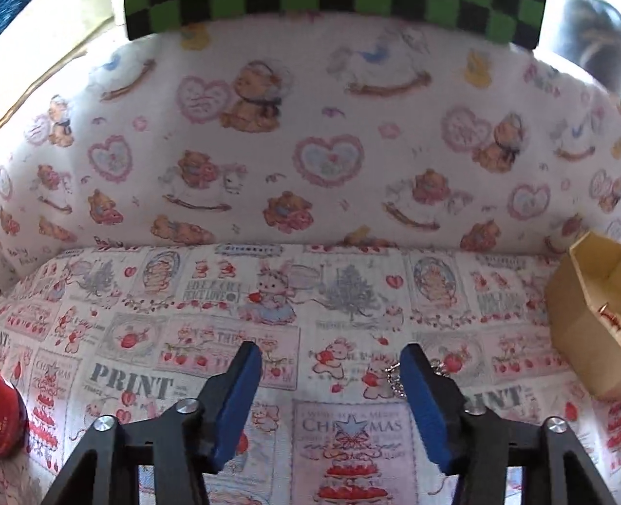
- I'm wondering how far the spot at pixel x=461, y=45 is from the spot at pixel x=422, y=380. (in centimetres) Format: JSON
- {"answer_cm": 14.1}
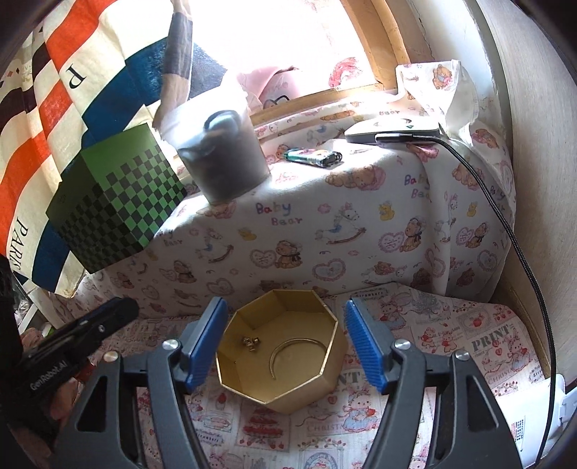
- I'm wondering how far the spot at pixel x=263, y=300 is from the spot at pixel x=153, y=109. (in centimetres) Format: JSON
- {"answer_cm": 24.8}
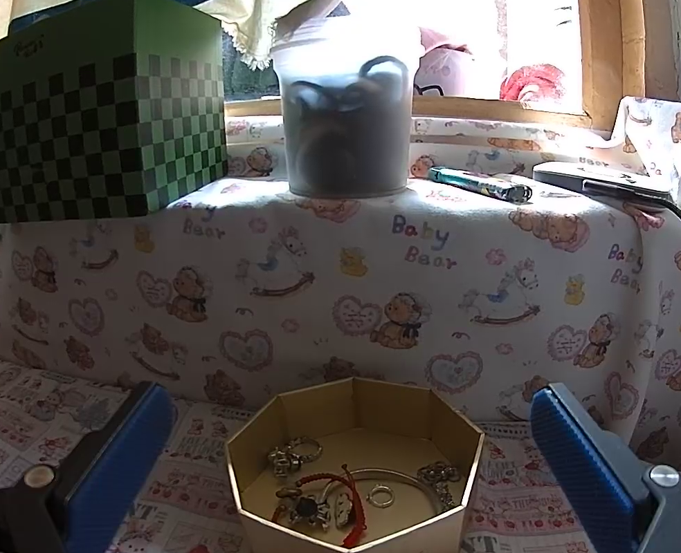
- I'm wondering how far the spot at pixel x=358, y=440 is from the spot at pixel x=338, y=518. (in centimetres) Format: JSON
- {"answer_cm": 6.8}
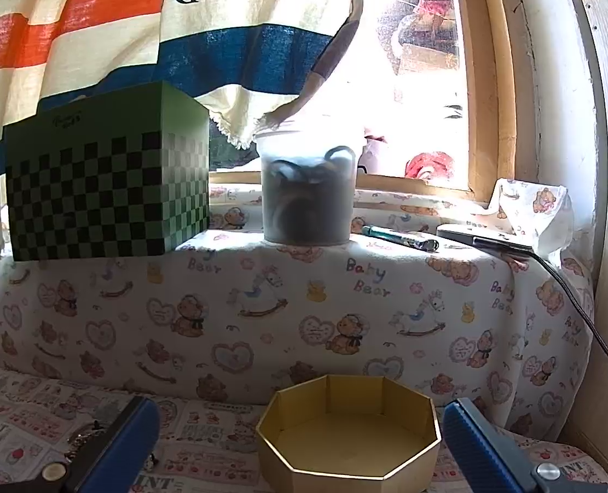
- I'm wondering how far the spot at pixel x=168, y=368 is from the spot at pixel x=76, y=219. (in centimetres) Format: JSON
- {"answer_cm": 15.6}
